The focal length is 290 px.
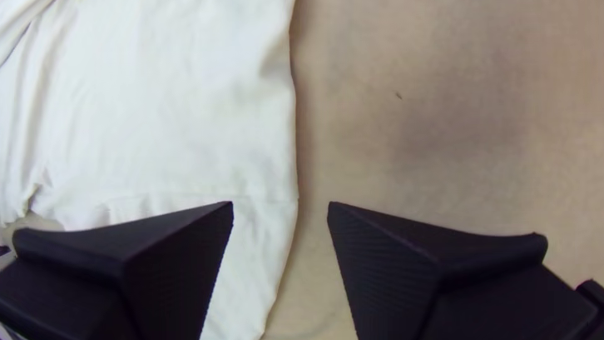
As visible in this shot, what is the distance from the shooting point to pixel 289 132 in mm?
148

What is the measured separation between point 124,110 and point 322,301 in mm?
185

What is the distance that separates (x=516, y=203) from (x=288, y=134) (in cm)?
14.2

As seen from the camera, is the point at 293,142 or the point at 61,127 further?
the point at 61,127

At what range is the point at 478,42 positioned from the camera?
116 millimetres

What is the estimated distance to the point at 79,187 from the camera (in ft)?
0.65

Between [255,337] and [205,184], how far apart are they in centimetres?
13.1

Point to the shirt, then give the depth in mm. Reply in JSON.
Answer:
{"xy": [165, 102], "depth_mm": 157}

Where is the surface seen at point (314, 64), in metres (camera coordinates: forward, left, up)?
(0.136, -0.007, 0.052)

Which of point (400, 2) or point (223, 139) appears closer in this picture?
point (400, 2)

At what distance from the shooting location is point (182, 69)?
0.15m

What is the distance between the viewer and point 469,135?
0.429 feet

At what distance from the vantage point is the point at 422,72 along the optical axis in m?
0.13

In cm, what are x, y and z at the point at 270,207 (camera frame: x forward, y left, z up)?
(16.2, 1.8, -2.1)

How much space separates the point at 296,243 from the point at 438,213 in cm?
8.4

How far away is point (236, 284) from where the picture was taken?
184 millimetres

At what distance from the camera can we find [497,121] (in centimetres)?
12.5

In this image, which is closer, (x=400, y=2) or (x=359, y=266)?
(x=359, y=266)
